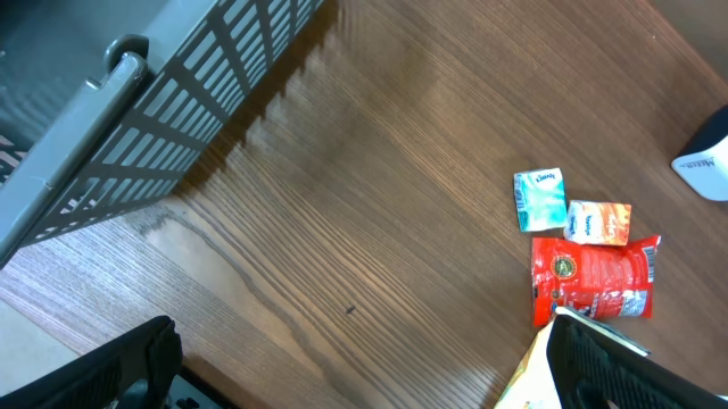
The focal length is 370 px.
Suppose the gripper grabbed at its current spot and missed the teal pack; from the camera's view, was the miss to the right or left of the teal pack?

Left.

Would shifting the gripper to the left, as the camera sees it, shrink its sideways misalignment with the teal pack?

No.

